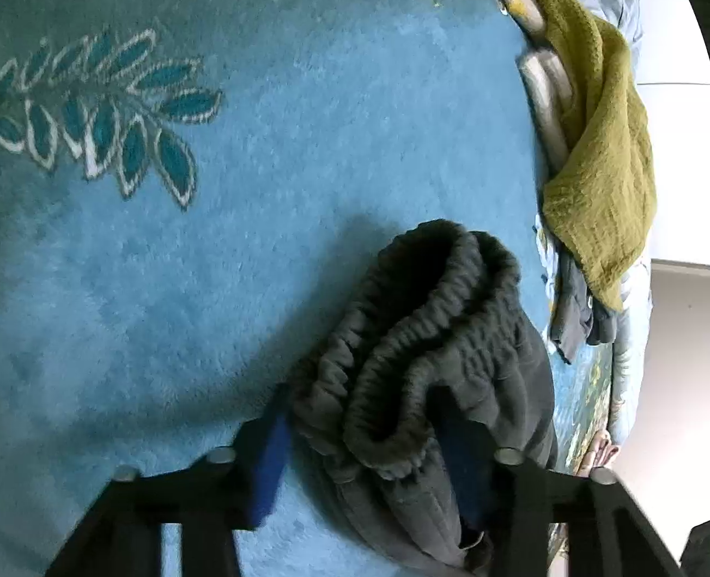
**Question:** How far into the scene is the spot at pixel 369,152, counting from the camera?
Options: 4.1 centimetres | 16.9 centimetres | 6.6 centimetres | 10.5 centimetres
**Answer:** 16.9 centimetres

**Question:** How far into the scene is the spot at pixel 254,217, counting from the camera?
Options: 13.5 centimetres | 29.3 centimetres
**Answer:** 13.5 centimetres

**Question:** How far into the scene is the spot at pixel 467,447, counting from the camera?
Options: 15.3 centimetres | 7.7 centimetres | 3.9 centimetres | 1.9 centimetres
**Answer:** 7.7 centimetres

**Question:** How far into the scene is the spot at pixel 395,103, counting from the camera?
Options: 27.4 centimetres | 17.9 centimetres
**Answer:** 17.9 centimetres

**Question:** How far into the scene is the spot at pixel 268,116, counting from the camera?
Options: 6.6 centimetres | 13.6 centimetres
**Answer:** 13.6 centimetres

